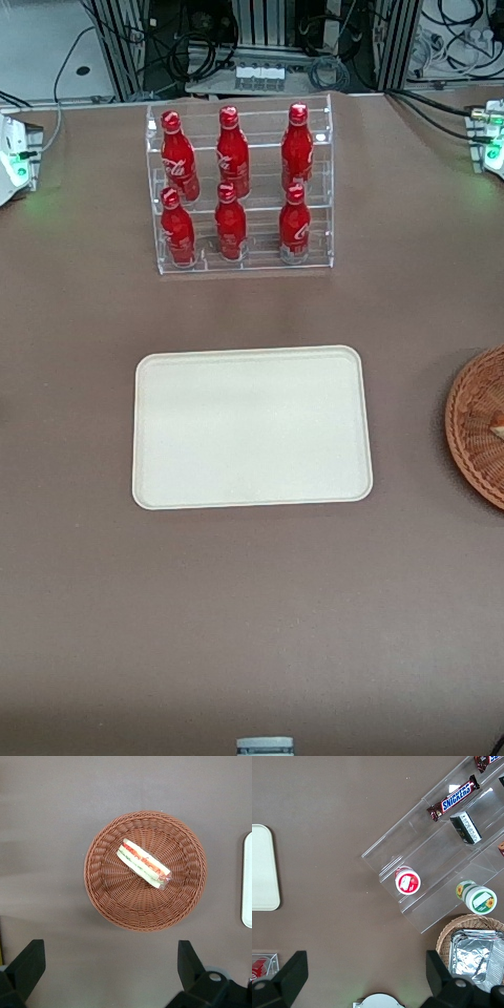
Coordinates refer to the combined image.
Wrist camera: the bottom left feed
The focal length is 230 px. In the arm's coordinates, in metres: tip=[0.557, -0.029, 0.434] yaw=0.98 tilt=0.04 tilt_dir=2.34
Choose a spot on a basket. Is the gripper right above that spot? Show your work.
Basket: at (111, 896)
Spot straight below the gripper: (122, 870)
Offset right in the image ~ -0.033 m
Offset up in the image ~ -0.068 m
Image right, in the arm's axes = (cos(yaw), sin(yaw)) = (cos(0.98), sin(0.98)) = (0.557, 0.830)
Image up, in the arm's axes = (-sin(yaw), cos(yaw)) = (-0.830, 0.557)
Move = offset right * image right + offset up * image up = -0.033 * (0.557, 0.830) + (-0.068) * (-0.830, 0.557) = (0.038, -0.065) m
Goal = tip + move = (0.557, -0.029) + (0.038, -0.065) = (0.595, -0.094) m
Distance to move = sqrt(0.038**2 + (-0.065)**2) = 0.075 m
Lined up (within 0.02 m)? 0.075 >= 0.02, so no
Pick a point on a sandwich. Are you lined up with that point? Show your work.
Sandwich: at (144, 865)
Spot straight below the gripper: (122, 870)
Offset right in the image ~ 0.048 m
Offset up in the image ~ 0.022 m
Image right, in the arm's axes = (cos(yaw), sin(yaw)) = (cos(0.98), sin(0.98)) = (0.557, 0.830)
Image up, in the arm's axes = (-sin(yaw), cos(yaw)) = (-0.830, 0.557)
Move = offset right * image right + offset up * image up = 0.048 * (0.557, 0.830) + 0.022 * (-0.830, 0.557) = (0.008, 0.052) m
Goal = tip + move = (0.557, -0.029) + (0.008, 0.052) = (0.565, 0.023) m
Distance to move = sqrt(0.008**2 + 0.052**2) = 0.053 m
Lined up (within 0.02 m)? 0.053 >= 0.02, so no
